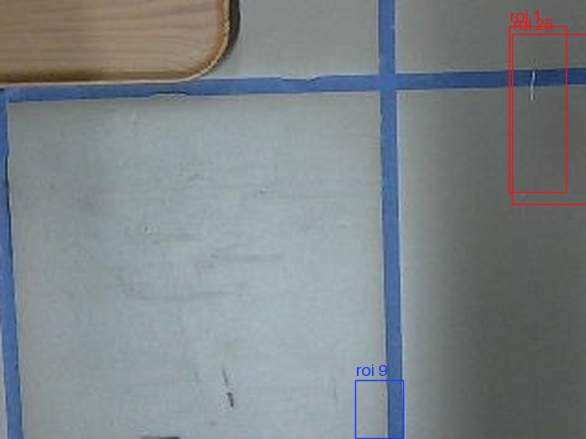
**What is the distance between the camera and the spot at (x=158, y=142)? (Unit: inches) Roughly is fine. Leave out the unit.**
21

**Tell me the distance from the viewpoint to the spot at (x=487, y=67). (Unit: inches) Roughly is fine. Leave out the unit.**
20

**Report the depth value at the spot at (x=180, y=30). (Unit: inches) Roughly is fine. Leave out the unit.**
20

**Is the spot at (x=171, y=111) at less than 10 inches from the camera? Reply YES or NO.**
NO

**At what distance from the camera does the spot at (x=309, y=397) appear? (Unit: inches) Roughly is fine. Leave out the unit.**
21

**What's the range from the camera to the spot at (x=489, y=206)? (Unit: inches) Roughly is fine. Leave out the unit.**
20

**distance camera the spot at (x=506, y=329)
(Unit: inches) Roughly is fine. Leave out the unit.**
20

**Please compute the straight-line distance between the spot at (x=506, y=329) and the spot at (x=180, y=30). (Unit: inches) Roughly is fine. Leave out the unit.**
11

